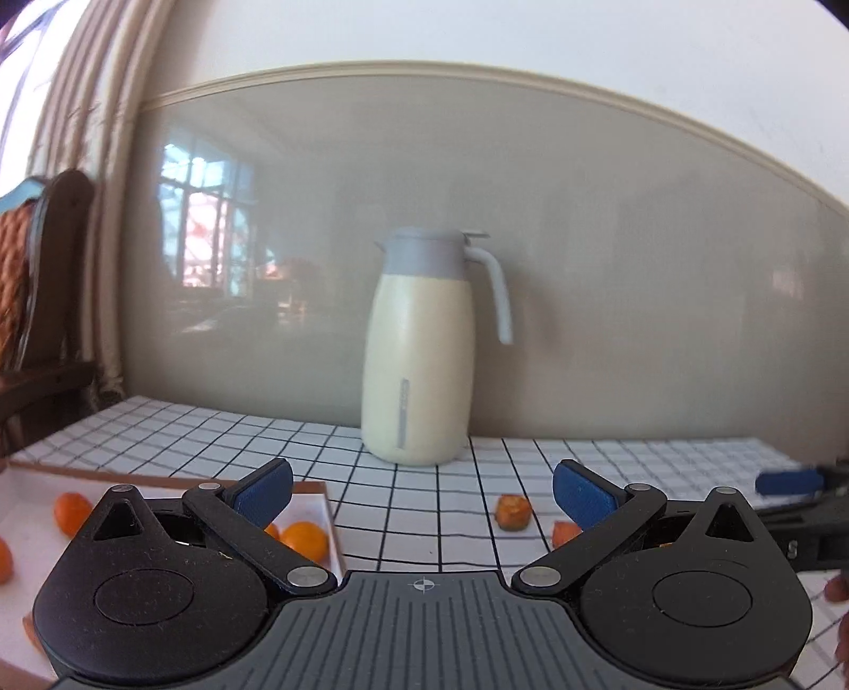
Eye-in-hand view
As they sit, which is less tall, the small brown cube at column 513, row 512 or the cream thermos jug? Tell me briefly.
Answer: It's the small brown cube.
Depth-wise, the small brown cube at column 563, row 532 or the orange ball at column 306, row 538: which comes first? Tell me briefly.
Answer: The orange ball, by the look of it.
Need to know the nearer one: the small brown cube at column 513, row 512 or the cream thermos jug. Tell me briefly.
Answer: The small brown cube is nearer.
